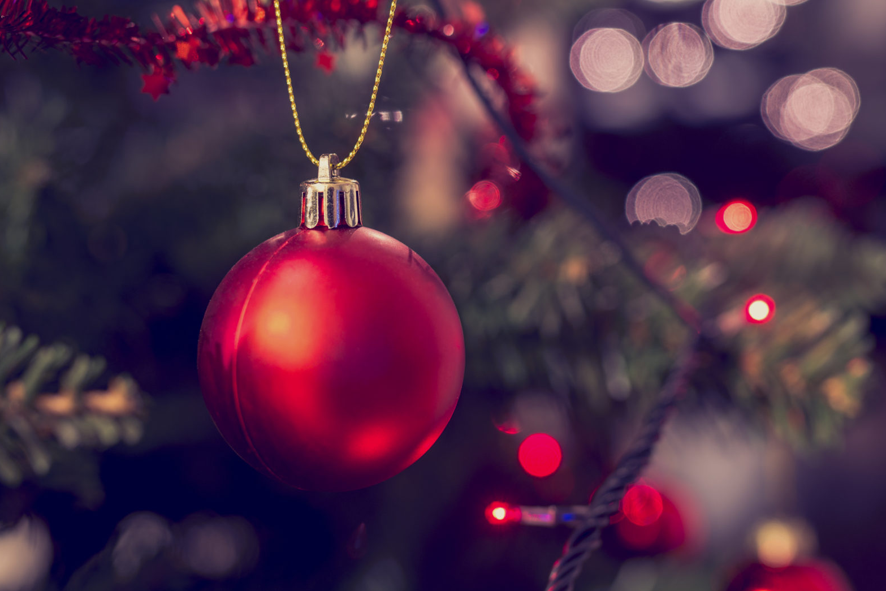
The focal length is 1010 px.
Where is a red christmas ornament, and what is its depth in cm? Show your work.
Position in the image: (332, 348)
Opposite edges: (332, 157), (332, 490)
Apparent size = 490 − 157 = 333 px
True size ≈ 7.5 cm
Depth = focal length × true size / apparent size = 1010 × 7.5 / 333 = 22.7 cm
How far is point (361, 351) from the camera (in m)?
0.224
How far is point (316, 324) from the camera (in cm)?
22.4
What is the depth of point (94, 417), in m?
0.273
